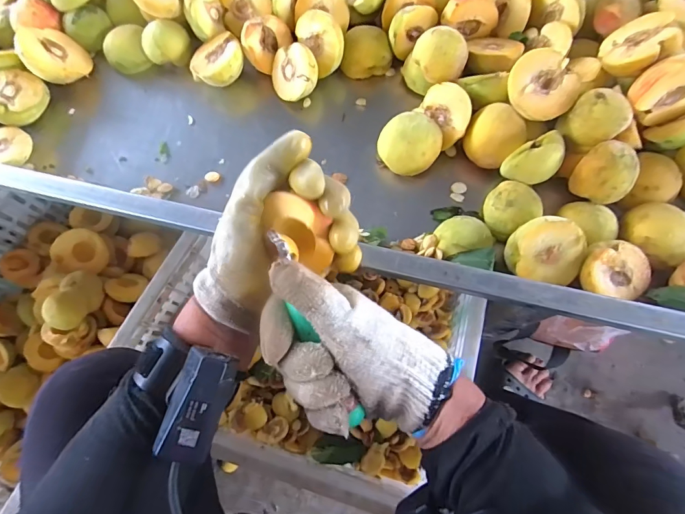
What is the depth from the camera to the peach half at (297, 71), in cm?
45.6
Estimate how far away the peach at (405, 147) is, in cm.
42.0
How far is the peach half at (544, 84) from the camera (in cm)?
39.1
